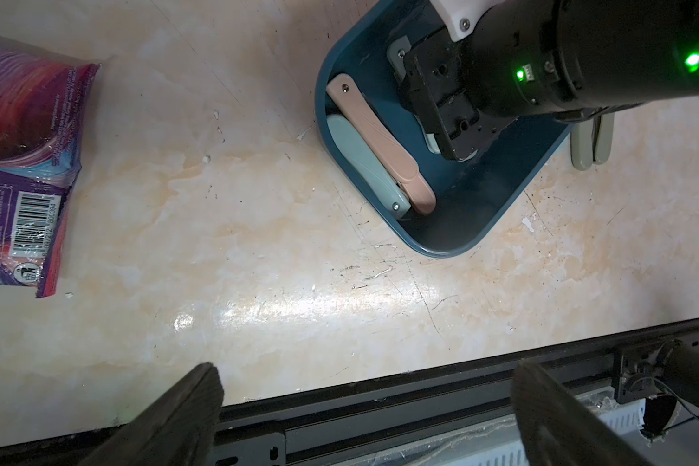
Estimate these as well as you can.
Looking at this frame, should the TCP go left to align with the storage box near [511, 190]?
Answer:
no
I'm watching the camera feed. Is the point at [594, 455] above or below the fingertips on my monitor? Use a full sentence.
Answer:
In the camera image, the point at [594, 455] is below the fingertips.
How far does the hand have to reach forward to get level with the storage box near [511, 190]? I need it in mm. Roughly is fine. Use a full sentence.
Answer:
Looking down the gripper's axis, the fingertips are behind the storage box near [511, 190] by 159 mm.
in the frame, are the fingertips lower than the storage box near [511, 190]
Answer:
Yes.
